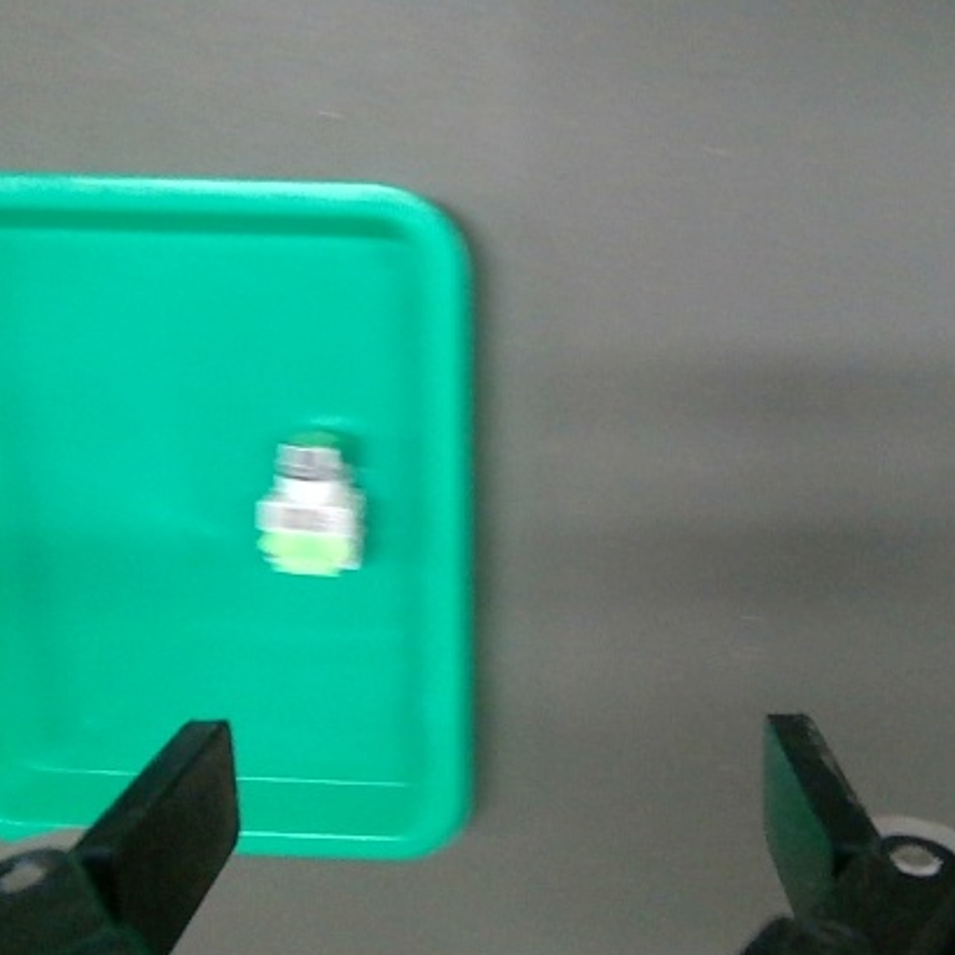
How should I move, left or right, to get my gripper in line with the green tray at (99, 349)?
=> left
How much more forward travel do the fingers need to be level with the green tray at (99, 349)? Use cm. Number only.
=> 26.1
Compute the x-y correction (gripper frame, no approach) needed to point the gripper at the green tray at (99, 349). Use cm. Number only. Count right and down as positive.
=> [-20.4, -8.0]
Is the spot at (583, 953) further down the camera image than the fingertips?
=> yes
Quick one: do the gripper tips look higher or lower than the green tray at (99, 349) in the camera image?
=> lower
